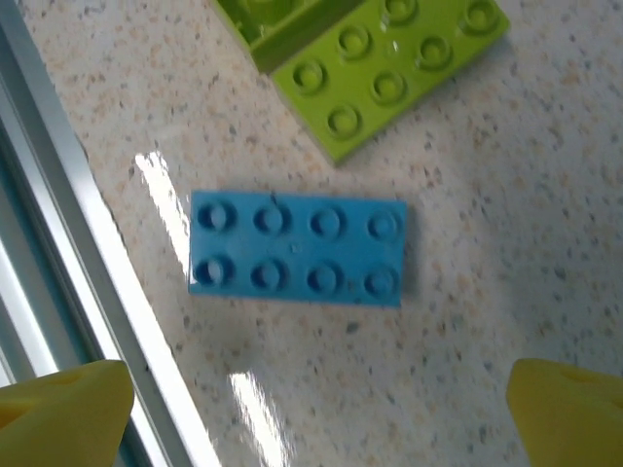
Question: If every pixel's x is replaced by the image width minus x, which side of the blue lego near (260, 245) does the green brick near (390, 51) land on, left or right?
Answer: Left.

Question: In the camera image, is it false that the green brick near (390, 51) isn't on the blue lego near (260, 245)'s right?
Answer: Yes.

